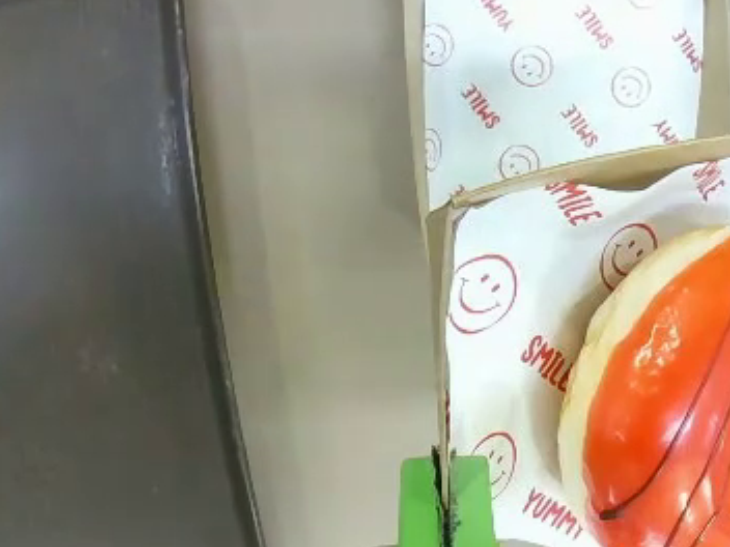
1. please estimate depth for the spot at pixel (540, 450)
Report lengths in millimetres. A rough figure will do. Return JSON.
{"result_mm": 165}
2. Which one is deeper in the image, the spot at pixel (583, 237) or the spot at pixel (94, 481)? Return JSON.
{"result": "spot at pixel (94, 481)"}
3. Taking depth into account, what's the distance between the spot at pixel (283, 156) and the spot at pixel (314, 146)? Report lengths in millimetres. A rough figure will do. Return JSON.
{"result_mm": 14}
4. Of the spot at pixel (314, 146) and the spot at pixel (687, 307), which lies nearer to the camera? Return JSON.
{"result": "spot at pixel (687, 307)"}
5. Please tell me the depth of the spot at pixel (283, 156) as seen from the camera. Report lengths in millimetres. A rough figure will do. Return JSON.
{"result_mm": 325}
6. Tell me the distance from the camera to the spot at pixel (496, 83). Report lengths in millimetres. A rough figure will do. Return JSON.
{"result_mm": 311}
